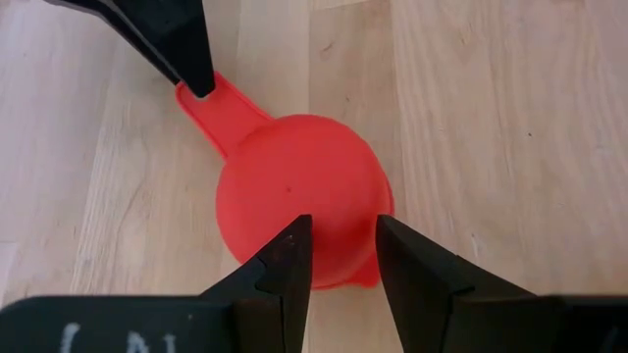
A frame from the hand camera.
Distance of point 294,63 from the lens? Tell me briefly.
I'd estimate 7.1in.
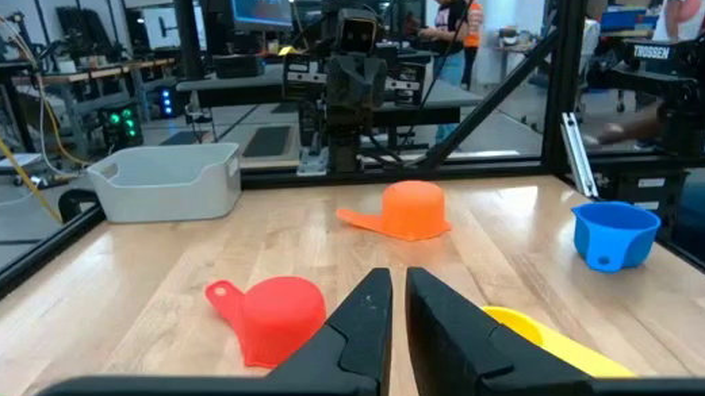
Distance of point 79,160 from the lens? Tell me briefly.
I'd estimate 160.0in.
